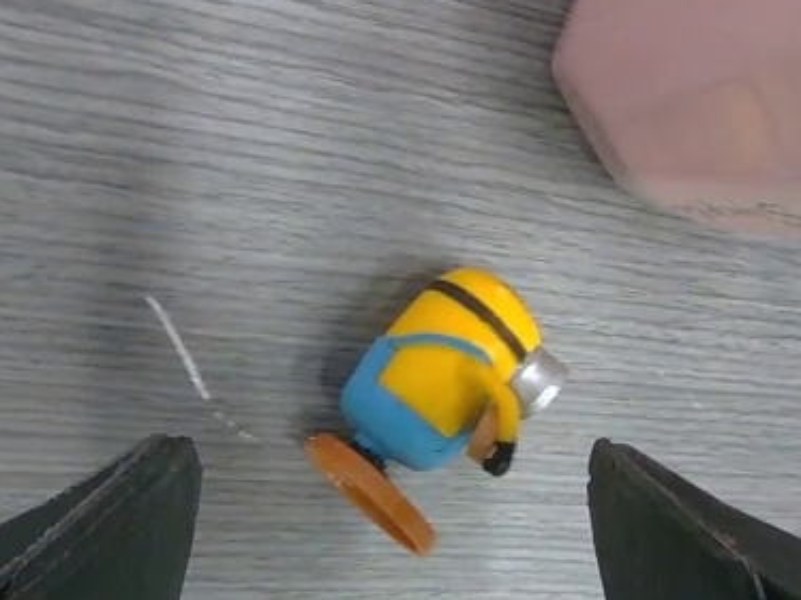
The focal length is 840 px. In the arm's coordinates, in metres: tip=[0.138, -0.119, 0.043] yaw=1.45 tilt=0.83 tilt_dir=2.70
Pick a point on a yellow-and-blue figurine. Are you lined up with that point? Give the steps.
Yellow-and-blue figurine: pixel (442, 395)
Going straight down, the gripper lands at: (362, 440)
Gap right in the picture ≈ 0.012 m
Gap up in the picture ≈ 0.010 m
Picture right, in the arm's axes = (cos(yaw), sin(yaw)) = (cos(1.45), sin(1.45)) = (0.121, 0.993)
Picture up, in the arm's axes = (-sin(yaw), cos(yaw)) = (-0.993, 0.121)
Move = gap right * picture right + gap up * picture up = 0.012 * (0.121, 0.993) + 0.010 * (-0.993, 0.121) = (-0.008, 0.013) m
New position = tip + move = (0.138, -0.119) + (-0.008, 0.013) = (0.130, -0.106) m
Length of the move = sqrt((-0.008)^2 + 0.013^2) = 0.015 m
Lined up (within 0.02 m)? 0.015 < 0.02, so yes
